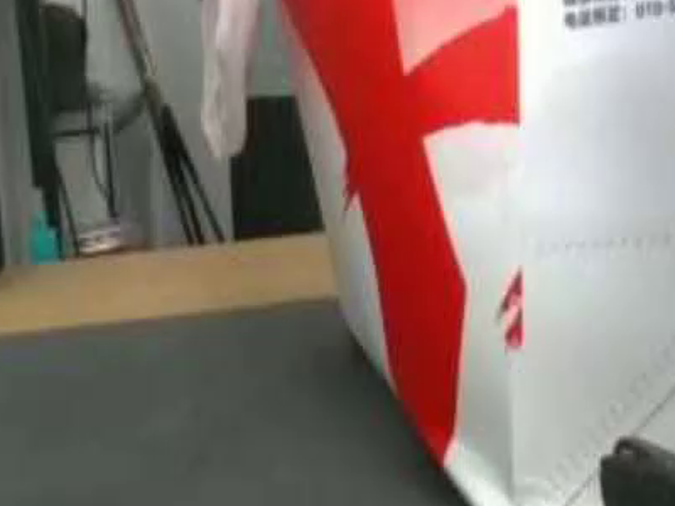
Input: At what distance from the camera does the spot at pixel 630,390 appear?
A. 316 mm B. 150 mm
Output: A
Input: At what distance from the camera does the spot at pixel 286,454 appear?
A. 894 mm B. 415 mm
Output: B
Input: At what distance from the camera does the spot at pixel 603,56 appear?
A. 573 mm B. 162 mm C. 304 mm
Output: C
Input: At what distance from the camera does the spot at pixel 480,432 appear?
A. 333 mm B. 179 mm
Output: A
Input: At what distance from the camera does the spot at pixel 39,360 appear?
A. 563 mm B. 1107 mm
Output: A
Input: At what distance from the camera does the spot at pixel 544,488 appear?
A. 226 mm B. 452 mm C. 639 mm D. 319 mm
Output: D
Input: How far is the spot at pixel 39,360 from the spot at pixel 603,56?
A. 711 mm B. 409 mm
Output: B
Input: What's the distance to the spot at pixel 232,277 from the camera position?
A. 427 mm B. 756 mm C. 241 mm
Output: B
